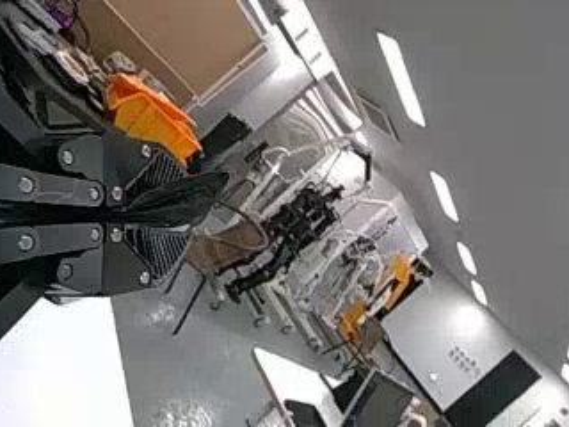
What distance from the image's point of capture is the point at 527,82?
2569 mm

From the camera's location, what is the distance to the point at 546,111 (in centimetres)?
259.2

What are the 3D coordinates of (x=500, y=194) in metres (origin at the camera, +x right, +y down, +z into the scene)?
(2.401, -0.207, 4.101)

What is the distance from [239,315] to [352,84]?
386.3 cm

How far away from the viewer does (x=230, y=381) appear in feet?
7.867

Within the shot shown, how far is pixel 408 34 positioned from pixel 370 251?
2225 mm

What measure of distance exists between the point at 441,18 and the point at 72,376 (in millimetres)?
3305

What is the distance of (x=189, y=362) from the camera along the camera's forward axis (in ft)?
7.232

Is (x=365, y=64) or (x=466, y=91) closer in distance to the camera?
(x=466, y=91)

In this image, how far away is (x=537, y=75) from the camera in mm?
2429

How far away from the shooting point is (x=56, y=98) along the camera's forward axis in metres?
1.189

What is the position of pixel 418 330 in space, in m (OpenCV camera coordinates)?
(2.809, 2.436, 7.860)

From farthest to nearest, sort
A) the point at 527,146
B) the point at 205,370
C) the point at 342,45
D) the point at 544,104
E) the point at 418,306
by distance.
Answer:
the point at 418,306 → the point at 342,45 → the point at 527,146 → the point at 544,104 → the point at 205,370

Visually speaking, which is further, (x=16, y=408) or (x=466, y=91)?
(x=466, y=91)

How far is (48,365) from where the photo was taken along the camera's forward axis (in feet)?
1.385

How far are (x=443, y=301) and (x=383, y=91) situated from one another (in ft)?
16.610

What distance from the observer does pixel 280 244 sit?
3.570 metres

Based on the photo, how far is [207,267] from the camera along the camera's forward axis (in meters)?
2.125

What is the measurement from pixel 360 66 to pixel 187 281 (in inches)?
141.07

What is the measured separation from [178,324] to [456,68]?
9.630 feet

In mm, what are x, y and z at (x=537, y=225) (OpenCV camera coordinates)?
(2671, 123, 3854)

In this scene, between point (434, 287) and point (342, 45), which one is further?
point (434, 287)

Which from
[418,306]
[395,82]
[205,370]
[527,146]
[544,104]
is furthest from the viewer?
[418,306]
